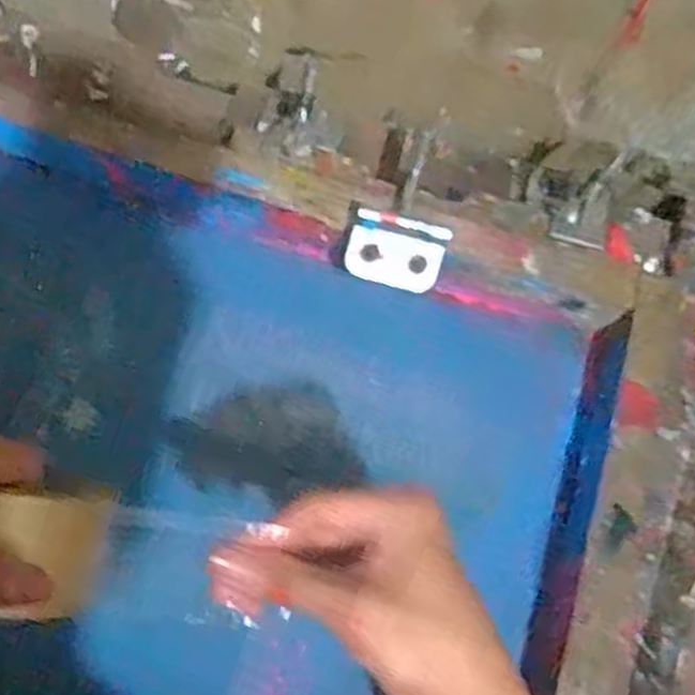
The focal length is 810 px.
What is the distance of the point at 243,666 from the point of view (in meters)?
0.466

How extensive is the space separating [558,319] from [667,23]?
0.604 feet

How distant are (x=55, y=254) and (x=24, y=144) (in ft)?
0.263

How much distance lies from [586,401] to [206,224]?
0.287 metres

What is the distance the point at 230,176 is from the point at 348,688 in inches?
13.37

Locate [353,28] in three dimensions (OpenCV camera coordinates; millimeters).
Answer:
(-4, -221, 639)

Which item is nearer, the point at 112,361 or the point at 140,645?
the point at 140,645

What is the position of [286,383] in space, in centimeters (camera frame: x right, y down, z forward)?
(-4.4, 2.7, 55.4)

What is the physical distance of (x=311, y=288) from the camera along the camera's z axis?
0.581 m

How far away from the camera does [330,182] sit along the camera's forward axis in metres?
0.580

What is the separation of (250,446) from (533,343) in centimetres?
21.7

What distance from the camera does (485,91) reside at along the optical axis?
0.661m

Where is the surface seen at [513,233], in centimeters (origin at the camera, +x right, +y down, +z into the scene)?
(10.0, -6.8, 57.9)

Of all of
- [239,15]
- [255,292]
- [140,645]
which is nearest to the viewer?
[140,645]

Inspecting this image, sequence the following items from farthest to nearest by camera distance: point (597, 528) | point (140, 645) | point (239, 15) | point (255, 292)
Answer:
1. point (239, 15)
2. point (255, 292)
3. point (597, 528)
4. point (140, 645)

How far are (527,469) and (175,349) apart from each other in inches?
9.71

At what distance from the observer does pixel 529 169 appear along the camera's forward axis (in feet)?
2.173

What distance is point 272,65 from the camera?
2.239 ft

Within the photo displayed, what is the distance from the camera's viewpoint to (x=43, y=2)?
0.664m

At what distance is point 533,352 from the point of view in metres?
0.609

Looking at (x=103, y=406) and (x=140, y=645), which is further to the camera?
(x=103, y=406)

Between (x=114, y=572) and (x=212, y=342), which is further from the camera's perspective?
(x=212, y=342)

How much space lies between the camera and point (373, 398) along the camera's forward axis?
0.562 metres
